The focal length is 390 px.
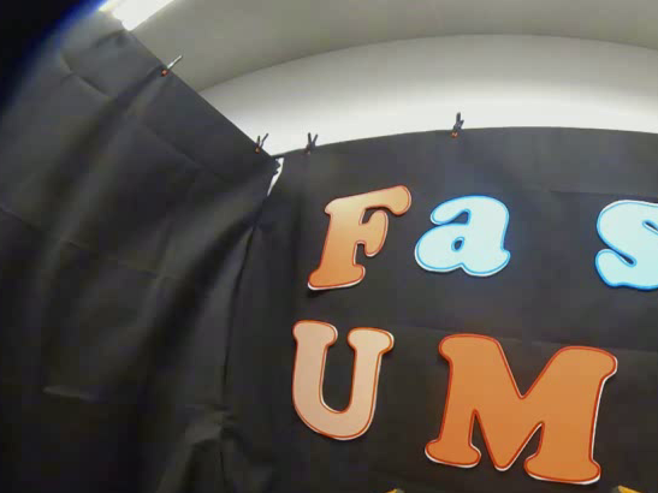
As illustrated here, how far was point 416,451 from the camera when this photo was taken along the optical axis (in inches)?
28.35

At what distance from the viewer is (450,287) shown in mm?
872

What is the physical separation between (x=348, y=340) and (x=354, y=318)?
0.071 meters

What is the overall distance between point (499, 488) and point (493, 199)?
0.784 meters

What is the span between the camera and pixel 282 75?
3.262 m

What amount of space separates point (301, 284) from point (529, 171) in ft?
2.475

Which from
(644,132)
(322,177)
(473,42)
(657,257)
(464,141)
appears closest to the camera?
(657,257)

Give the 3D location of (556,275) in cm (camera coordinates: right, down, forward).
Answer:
(46.7, 6.0, 72.1)

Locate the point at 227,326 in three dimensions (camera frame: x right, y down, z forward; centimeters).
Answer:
(-36.3, 28.0, 132.3)

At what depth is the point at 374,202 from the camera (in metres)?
1.225

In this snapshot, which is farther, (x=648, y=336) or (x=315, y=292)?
(x=315, y=292)

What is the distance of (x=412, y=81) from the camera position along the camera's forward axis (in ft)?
7.036

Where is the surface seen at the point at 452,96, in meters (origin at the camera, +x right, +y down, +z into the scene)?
(0.537, -0.914, 1.881)

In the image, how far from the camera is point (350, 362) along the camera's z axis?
94.8cm

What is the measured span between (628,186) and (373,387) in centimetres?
82.6

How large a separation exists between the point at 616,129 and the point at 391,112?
1.304 metres

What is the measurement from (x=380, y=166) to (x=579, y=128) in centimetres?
64.7

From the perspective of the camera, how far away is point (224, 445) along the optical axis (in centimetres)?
107.1

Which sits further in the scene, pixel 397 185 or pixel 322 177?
pixel 322 177

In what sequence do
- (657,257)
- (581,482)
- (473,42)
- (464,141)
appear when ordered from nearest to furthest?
(581,482) → (657,257) → (464,141) → (473,42)

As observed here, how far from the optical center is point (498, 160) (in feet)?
3.340

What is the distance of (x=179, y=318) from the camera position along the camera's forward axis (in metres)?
1.201

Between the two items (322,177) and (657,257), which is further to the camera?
(322,177)
